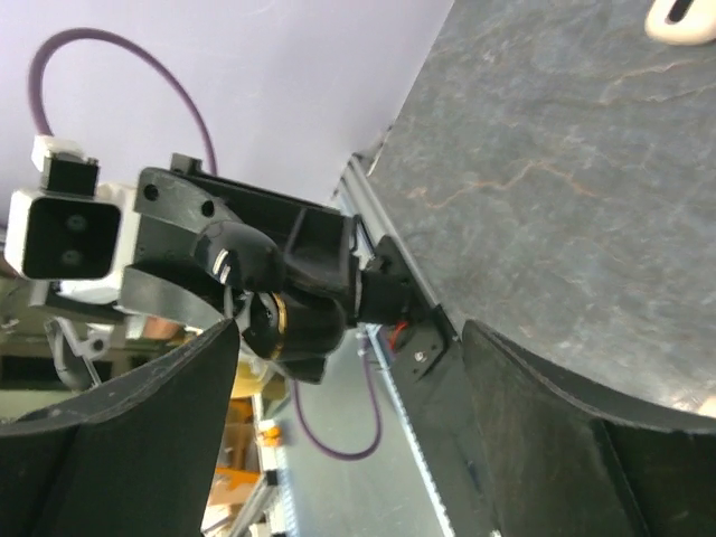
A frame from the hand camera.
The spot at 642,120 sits 0.313 m from the camera.
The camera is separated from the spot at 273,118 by 0.666 m.
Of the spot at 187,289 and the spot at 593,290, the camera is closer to the spot at 187,289.
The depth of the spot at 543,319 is 0.361 m.
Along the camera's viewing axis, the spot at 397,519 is 0.482 m out.
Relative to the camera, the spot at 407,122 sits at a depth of 0.601 m.
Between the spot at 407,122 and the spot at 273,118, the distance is 0.210 m.
